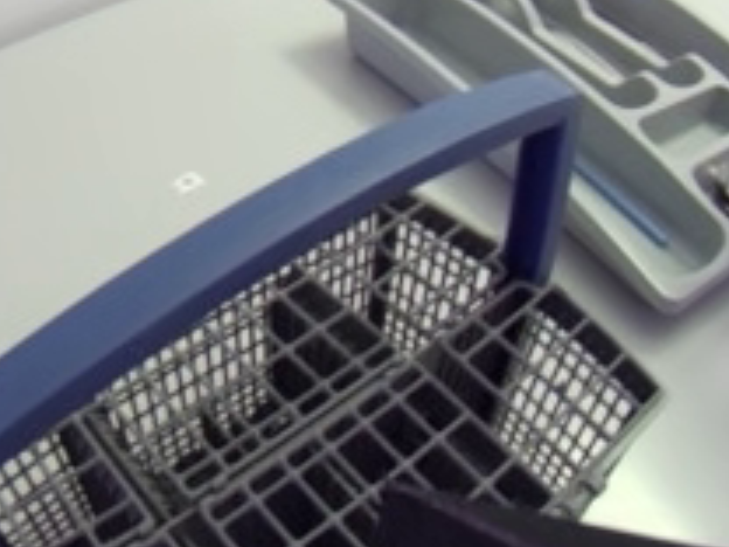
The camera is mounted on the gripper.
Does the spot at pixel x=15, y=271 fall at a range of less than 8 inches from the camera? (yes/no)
No
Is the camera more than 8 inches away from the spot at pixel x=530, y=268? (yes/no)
Yes
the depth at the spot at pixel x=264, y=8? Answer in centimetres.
67.3 centimetres
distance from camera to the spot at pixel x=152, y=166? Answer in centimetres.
51.6 centimetres
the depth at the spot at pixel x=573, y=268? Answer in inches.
18.7 inches
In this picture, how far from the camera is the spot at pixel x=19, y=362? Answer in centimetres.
14.5 centimetres
